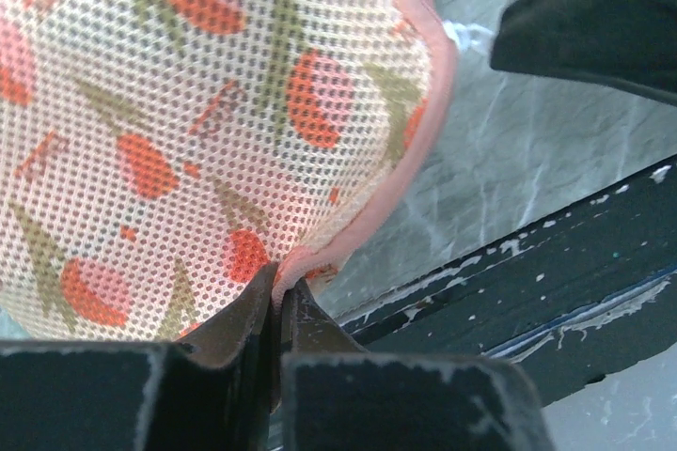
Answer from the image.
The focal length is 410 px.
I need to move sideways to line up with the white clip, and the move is 79 mm right.
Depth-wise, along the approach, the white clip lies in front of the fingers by 91 mm.
